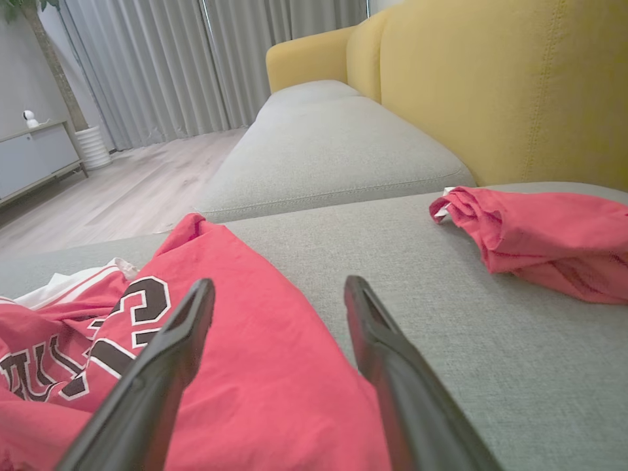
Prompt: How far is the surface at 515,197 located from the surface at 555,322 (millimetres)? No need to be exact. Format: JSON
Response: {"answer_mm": 102}

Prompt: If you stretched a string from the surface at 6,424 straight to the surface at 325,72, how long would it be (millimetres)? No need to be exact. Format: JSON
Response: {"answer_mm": 2832}

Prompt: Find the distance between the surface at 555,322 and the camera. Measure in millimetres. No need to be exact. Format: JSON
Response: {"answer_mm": 220}

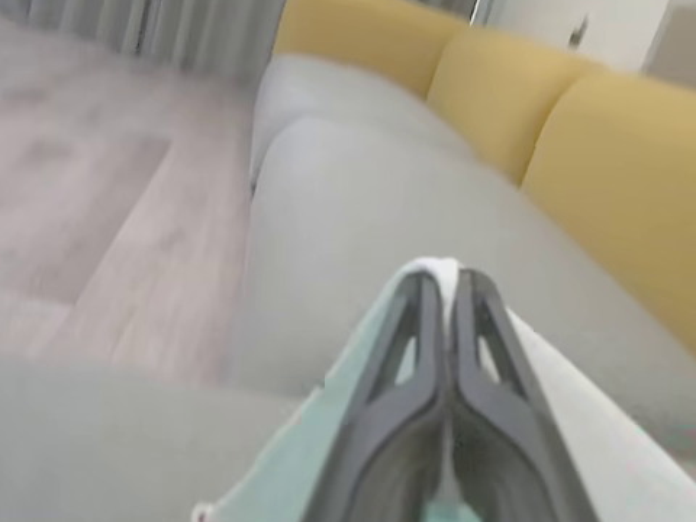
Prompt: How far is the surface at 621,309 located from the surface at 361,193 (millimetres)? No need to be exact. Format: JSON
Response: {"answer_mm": 430}

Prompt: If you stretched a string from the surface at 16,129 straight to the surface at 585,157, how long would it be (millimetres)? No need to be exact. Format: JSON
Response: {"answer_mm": 1522}

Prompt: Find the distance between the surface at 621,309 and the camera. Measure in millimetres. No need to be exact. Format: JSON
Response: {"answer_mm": 963}

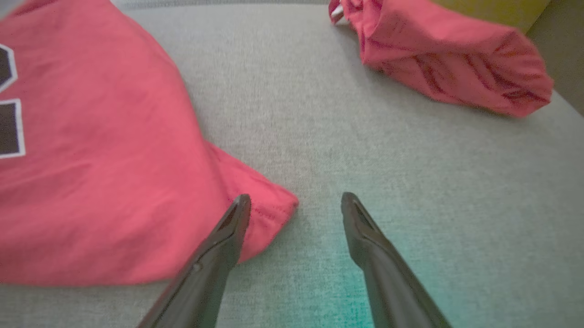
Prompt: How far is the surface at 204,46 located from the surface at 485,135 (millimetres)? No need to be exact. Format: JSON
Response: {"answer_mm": 244}

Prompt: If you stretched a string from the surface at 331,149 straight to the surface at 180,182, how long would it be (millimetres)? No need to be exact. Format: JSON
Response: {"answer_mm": 91}

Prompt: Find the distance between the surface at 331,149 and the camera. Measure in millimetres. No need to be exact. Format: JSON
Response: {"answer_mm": 146}

